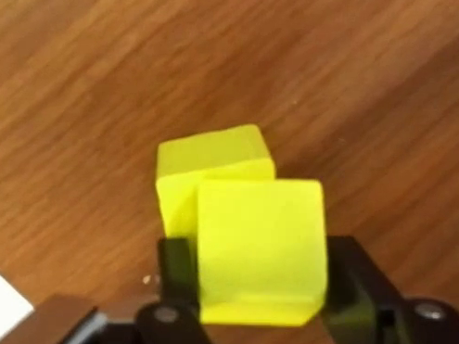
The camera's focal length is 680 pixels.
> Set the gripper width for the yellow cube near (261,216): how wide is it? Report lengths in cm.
About 3.0 cm, judging by the image.
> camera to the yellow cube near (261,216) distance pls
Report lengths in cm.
16.4 cm.
